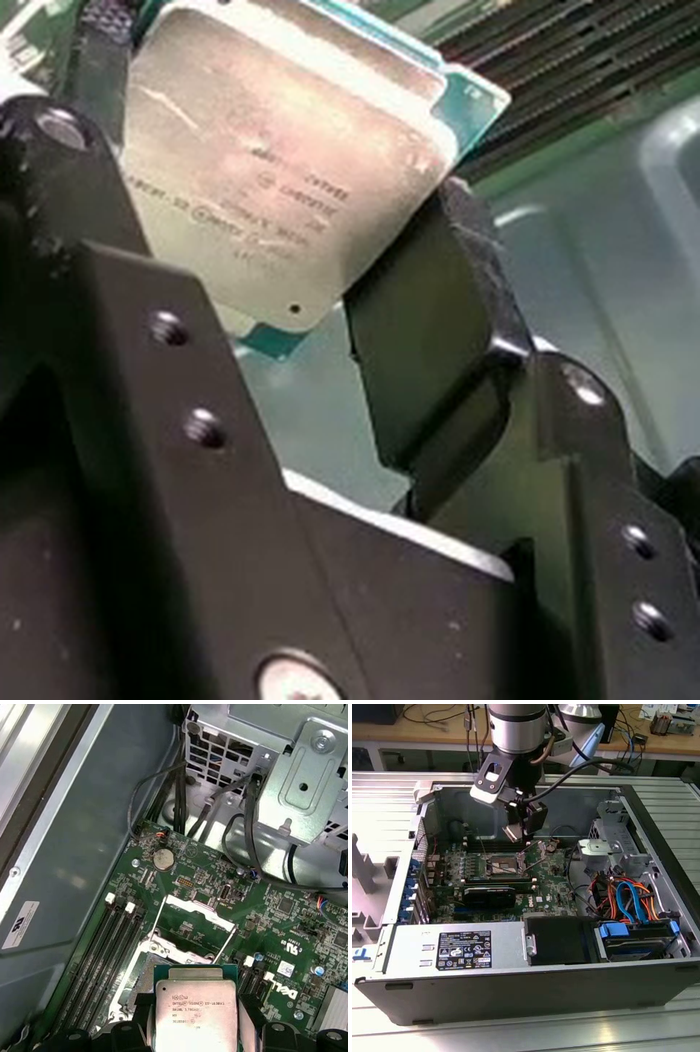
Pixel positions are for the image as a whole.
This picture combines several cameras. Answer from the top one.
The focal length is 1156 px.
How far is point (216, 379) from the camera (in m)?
0.089
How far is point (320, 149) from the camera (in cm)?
14.9
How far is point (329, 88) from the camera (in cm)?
14.5
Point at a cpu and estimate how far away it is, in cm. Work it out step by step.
Location: (279, 172)
Edges: (128, 65), (399, 230)
Size in the image = √((399 - 128)² + (230 - 65)²) = 317 px
Actual size ≈ 4.3 cm
Depth = focal length · actual size / size in the image = 1156 · 4.3 / 317 = 15.7 cm
